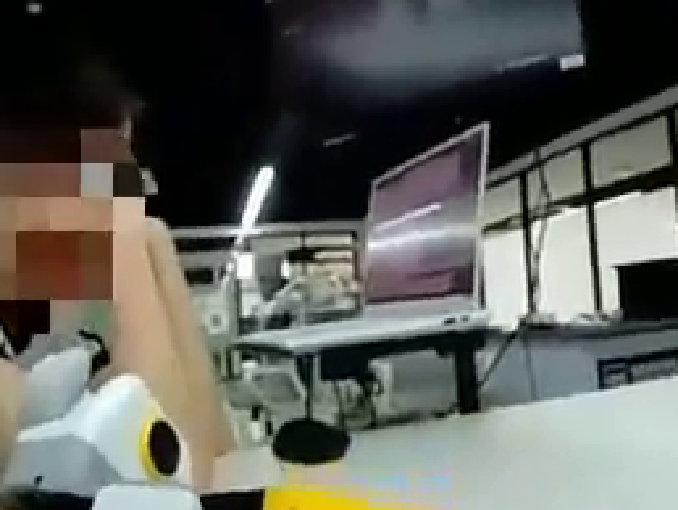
Q: How far from the point at (524, 298) is the point at (587, 369)?
Options: 3.14 metres | 6.23 metres | 1.58 metres
A: 3.14 metres
Q: Is the point at (524, 298) further back in the scene than the point at (445, 453)?
Options: Yes | No
A: Yes
Q: Less than 7.2 metres from the camera: is that where the point at (519, 293) is?
Options: No | Yes
A: Yes
